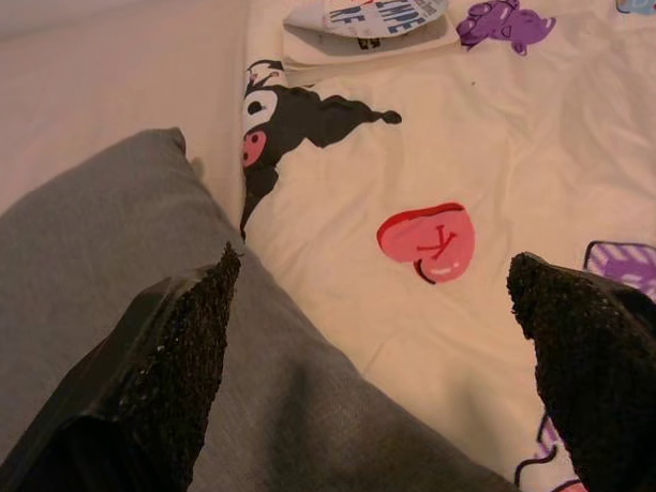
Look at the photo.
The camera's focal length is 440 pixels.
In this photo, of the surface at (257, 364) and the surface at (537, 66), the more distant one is the surface at (537, 66).
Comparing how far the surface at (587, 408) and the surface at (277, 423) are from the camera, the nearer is the surface at (587, 408).
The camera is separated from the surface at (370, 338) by 27.0 centimeters.
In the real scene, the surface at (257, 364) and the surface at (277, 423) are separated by 2.6 centimeters, point to point.
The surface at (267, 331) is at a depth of 20.1 centimeters.
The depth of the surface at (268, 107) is 43.6 centimeters.
